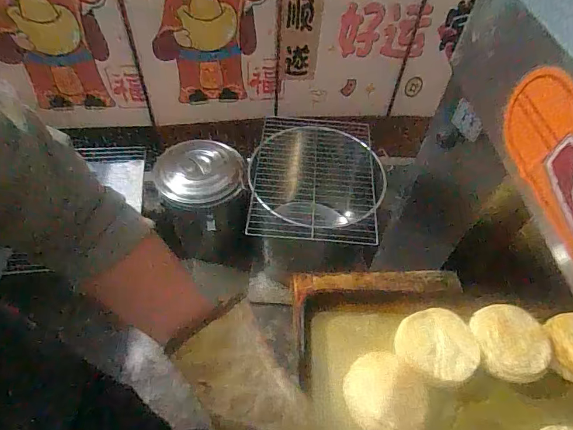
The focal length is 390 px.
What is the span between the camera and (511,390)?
554 millimetres

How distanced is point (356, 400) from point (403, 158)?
1.17m

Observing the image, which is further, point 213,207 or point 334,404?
point 213,207

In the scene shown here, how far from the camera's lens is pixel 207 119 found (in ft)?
5.49

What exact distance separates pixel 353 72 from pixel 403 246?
2.800 ft

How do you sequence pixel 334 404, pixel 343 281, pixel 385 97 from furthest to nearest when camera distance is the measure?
pixel 385 97
pixel 343 281
pixel 334 404

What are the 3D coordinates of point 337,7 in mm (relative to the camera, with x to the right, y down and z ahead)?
(185, -742, 1403)

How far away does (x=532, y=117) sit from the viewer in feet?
1.20

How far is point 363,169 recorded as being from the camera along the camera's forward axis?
158.8 centimetres

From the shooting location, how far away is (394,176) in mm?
1538

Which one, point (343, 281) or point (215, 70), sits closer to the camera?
point (343, 281)

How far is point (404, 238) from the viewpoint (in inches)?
47.90

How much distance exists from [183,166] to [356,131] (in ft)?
2.17

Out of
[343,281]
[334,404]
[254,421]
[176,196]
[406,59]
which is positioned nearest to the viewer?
[254,421]

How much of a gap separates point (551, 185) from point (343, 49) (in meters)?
1.39

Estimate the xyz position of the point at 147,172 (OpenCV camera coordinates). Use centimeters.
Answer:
(-53.6, -16.6, 153.5)

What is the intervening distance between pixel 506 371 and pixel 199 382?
0.40 meters

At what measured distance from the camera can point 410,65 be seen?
5.314 feet

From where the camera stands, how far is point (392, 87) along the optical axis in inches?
68.04

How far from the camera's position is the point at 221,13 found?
133.1 centimetres

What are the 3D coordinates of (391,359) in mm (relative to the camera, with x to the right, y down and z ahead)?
(137, 188, 516)

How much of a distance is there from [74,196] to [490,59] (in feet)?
1.81
